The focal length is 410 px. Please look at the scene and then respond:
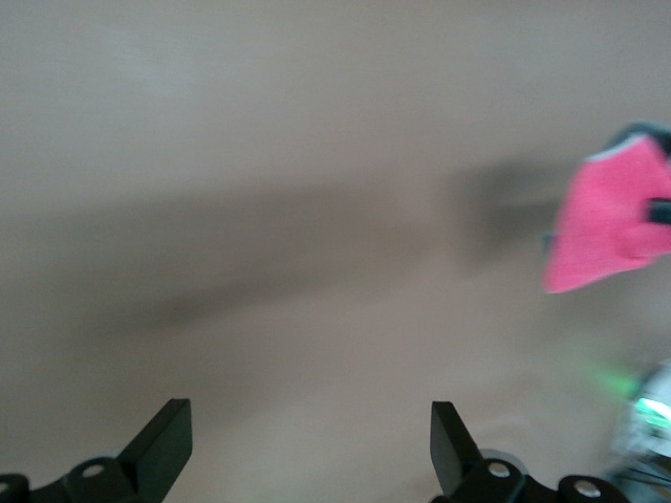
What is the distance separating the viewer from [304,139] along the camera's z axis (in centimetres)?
47.1

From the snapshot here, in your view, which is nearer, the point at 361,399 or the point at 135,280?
the point at 135,280

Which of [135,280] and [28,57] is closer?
[28,57]

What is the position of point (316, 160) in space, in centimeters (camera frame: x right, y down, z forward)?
(-2.7, -11.3, 48.4)

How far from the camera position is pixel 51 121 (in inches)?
14.73

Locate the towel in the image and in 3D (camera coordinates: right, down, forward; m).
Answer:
(614,224), at (0.238, -0.027, 0.347)

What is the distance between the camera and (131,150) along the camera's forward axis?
0.41 m

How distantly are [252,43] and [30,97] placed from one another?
0.21 metres

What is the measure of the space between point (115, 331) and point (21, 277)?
0.343ft

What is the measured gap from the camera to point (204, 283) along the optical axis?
47.3 centimetres

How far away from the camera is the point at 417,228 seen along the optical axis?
22.36 inches

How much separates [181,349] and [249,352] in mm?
82

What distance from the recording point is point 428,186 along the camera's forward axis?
1.821 ft

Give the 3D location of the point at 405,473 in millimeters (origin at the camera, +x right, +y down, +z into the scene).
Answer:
(116, 379, 704)

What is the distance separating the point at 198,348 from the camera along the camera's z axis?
1.616 ft

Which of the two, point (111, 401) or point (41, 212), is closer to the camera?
point (41, 212)

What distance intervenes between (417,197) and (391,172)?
5.5 cm

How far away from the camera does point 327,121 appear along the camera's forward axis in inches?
18.70
